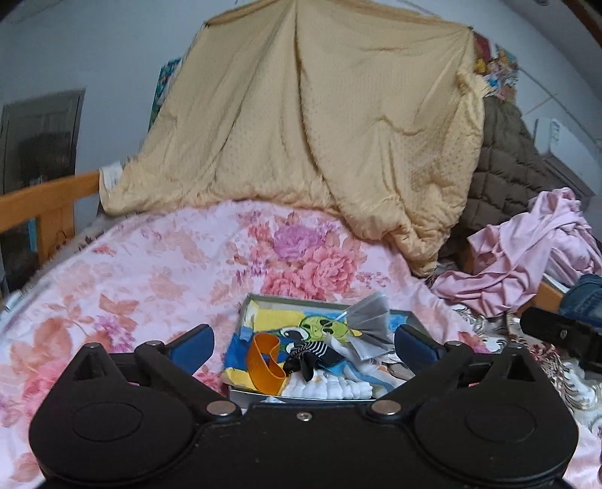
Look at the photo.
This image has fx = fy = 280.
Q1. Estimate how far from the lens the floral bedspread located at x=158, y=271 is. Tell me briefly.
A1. Looking through the camera, the floral bedspread located at x=158, y=271 is about 45.1 centimetres away.

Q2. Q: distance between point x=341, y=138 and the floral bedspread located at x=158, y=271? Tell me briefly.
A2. The straight-line distance between point x=341, y=138 and the floral bedspread located at x=158, y=271 is 75.4 centimetres.

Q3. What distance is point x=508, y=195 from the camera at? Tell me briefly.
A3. Point x=508, y=195 lies at roughly 72.7 centimetres from the camera.

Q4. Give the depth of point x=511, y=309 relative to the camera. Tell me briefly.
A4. Point x=511, y=309 is at a depth of 52.4 centimetres.

